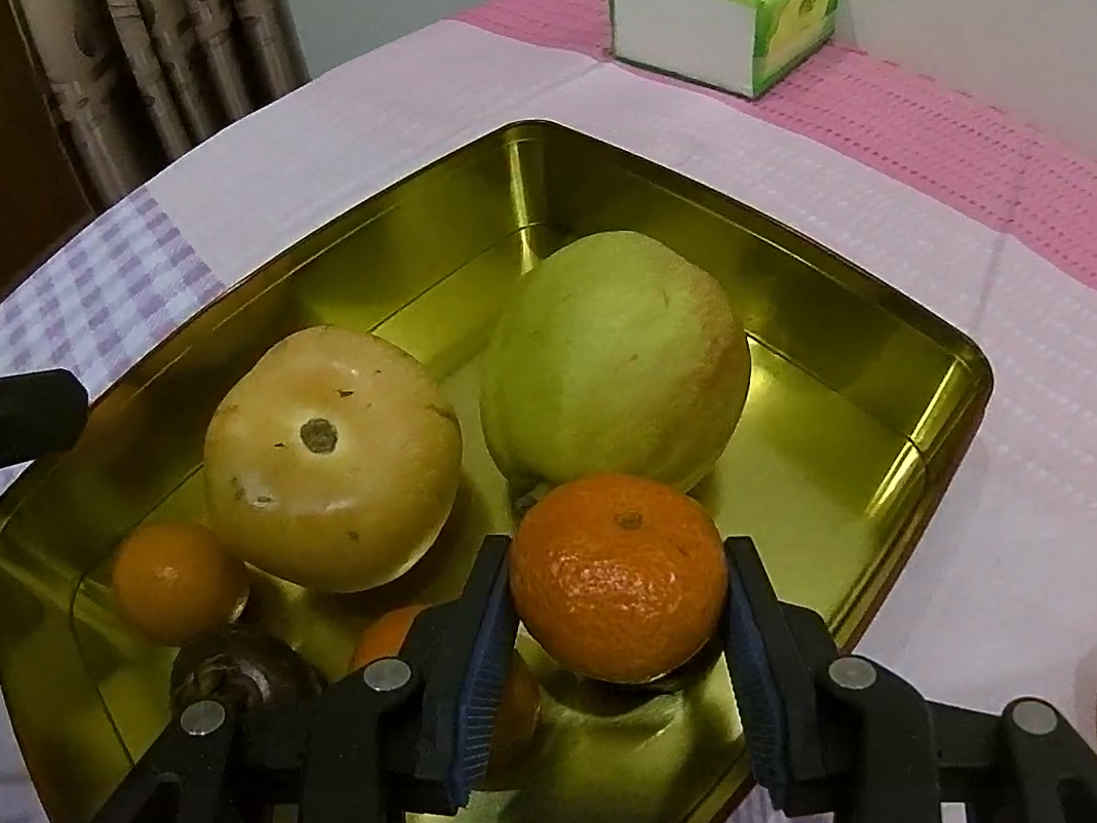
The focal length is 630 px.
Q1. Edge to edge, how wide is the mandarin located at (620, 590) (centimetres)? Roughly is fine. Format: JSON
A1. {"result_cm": 4}

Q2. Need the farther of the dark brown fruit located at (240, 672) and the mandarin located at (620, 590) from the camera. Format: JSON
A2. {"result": "dark brown fruit"}

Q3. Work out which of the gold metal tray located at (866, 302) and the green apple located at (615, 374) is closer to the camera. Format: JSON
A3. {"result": "green apple"}

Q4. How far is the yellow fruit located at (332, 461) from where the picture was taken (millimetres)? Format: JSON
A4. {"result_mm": 132}

